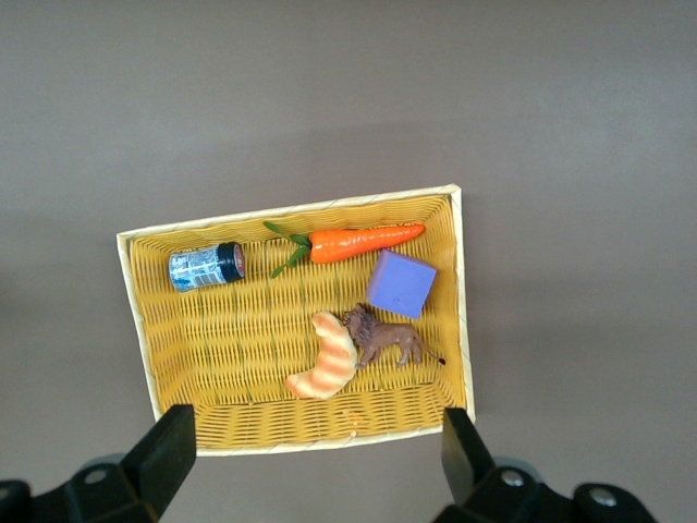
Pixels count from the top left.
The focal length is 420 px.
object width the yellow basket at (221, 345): 15.1 inches
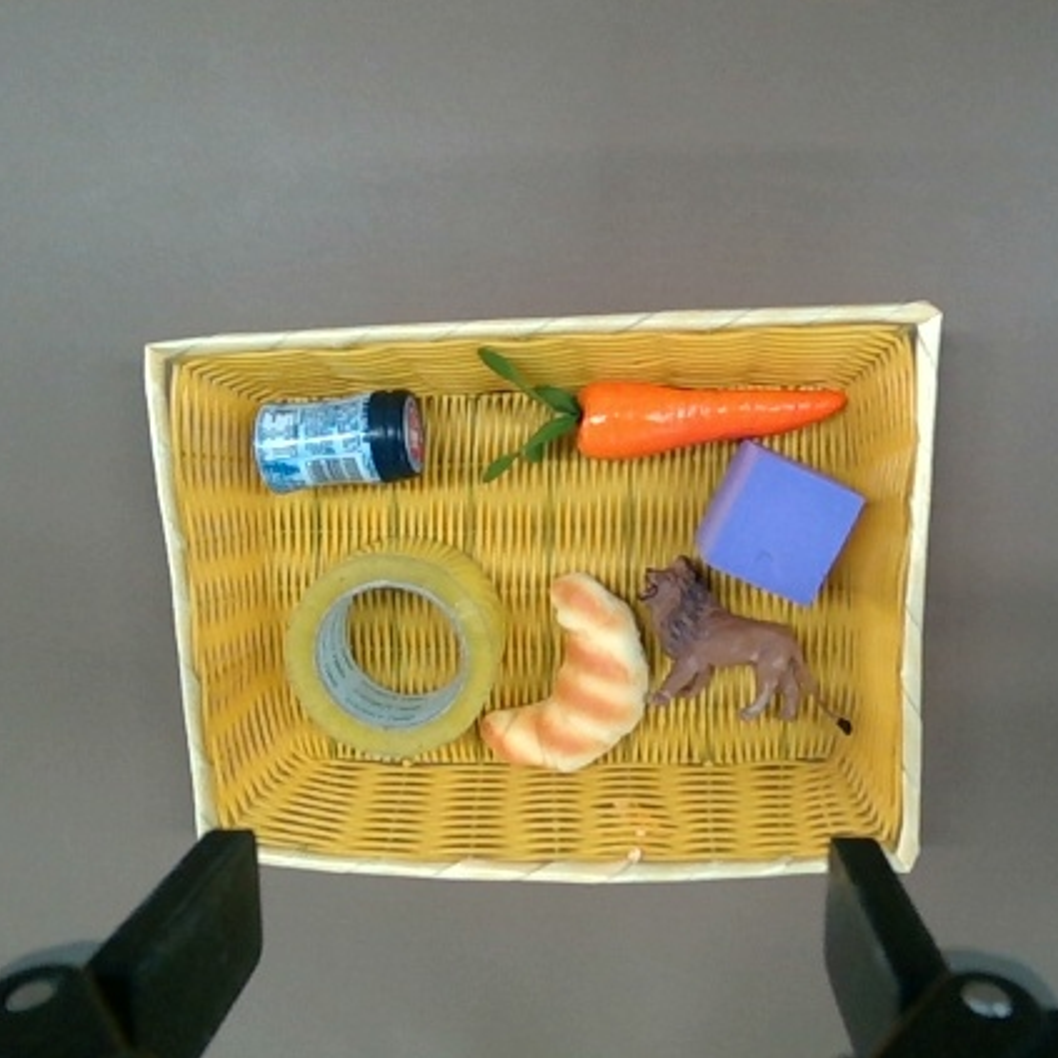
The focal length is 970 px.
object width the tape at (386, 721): 4.5 inches
